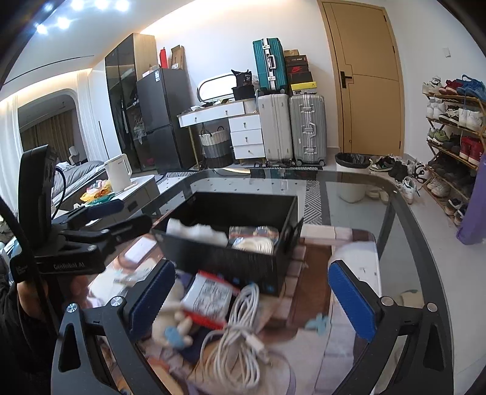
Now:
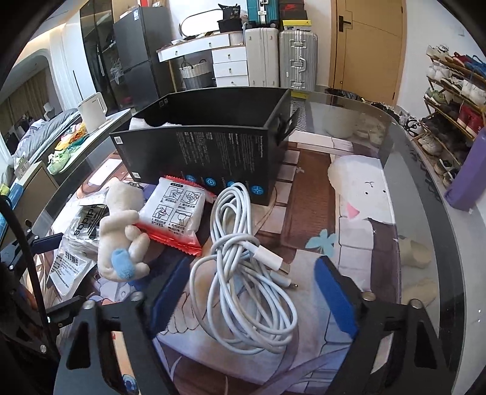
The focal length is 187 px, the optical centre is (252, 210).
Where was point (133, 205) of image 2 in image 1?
[177, 295]
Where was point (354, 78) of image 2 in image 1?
[361, 134]
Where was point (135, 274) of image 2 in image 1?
[184, 344]
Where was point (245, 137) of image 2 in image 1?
[260, 258]
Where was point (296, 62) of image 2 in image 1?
[307, 127]
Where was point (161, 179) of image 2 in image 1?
[197, 275]
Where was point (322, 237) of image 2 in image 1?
[318, 319]
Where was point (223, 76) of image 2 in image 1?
[240, 145]
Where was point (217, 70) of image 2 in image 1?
[235, 138]
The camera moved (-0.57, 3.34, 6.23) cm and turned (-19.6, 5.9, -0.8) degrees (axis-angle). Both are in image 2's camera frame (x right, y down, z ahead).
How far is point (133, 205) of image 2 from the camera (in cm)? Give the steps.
Same point in image 1: (177, 295)
Lens distortion: too large to triangulate
Estimated depth ≈ 13.0 cm
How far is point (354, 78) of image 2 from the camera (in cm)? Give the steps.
Same point in image 1: (361, 134)
Lens distortion: too large to triangulate
Estimated depth ≈ 154.8 cm
